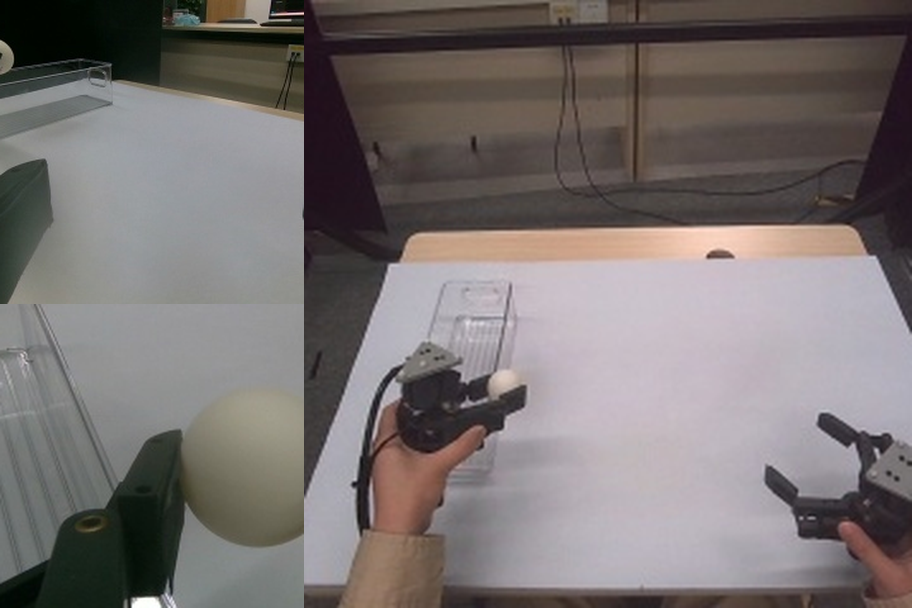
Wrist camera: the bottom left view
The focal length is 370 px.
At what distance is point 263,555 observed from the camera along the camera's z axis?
0.196m

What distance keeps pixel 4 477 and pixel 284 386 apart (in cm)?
20.1

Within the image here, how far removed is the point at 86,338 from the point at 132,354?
0.036 meters

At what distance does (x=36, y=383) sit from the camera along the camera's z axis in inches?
10.05

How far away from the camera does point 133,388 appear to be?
0.261m

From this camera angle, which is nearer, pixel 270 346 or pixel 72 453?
pixel 72 453

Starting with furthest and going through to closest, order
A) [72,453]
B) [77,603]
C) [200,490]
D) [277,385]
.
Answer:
[277,385]
[72,453]
[200,490]
[77,603]

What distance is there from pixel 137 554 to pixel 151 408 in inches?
7.09

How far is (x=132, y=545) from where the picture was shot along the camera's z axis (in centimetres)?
7.8

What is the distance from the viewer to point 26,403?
0.244 m

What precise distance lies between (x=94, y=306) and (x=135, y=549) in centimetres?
27.7

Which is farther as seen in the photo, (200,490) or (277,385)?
(277,385)

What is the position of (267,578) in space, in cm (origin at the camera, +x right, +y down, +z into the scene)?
(6.0, 6.4, 18.9)

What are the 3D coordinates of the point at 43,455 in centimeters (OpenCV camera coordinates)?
(-6.0, -0.1, 22.4)

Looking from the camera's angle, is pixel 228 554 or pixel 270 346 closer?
pixel 228 554

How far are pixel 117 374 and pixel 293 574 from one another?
174 millimetres

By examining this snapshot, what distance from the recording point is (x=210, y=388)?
0.268 m

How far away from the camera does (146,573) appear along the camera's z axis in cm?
7.8

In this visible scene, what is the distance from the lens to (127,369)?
0.272 meters

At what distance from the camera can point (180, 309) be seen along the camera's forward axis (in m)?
0.323

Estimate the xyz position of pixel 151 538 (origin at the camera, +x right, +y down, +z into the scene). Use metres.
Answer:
(0.000, 0.017, 0.077)

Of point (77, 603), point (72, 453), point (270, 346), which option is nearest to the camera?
point (77, 603)

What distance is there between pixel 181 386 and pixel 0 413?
0.381ft
